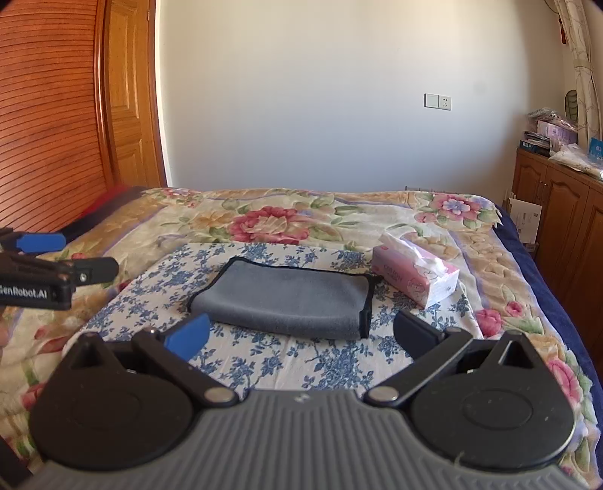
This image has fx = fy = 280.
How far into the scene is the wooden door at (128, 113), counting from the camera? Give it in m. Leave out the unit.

1.479

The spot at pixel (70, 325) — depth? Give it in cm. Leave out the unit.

42.7

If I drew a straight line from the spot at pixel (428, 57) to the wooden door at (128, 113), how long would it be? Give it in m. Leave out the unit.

1.976

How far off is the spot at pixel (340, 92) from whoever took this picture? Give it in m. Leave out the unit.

1.507

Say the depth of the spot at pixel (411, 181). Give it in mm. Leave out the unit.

1656

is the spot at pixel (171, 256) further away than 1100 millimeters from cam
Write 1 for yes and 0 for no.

0

